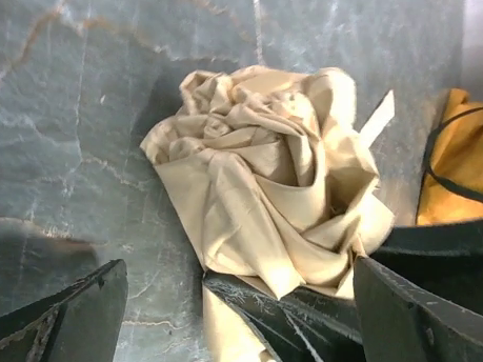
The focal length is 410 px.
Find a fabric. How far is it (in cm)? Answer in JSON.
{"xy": [265, 168], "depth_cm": 14.4}
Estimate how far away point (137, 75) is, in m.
0.14
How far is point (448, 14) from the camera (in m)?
0.53
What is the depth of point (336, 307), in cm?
17.6
